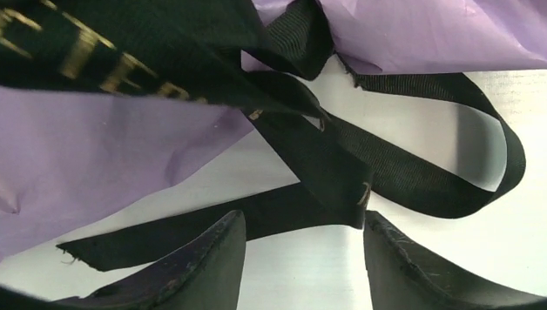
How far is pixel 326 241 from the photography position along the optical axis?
0.198m

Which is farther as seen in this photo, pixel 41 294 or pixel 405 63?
pixel 41 294

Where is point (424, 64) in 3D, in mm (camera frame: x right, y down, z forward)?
(45, -27, 109)

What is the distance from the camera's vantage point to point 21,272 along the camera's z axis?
0.872 ft

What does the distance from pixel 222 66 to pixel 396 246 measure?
6.5 cm

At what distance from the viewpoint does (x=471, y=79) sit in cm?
15.5

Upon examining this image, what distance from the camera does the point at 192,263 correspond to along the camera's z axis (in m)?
0.092

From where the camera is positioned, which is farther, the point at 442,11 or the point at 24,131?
the point at 24,131

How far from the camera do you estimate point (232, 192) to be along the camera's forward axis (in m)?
0.203

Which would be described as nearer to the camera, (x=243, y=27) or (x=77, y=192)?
(x=243, y=27)

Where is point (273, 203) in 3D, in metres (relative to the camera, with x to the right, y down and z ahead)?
(0.000, 0.026, 0.198)

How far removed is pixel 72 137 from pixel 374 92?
0.121m

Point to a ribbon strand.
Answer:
(320, 156)

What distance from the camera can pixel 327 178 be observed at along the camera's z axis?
136 millimetres

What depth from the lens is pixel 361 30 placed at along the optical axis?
0.108 meters

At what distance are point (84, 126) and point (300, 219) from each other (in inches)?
4.32

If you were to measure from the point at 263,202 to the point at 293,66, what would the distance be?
9.7cm

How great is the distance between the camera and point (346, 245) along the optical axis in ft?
0.641
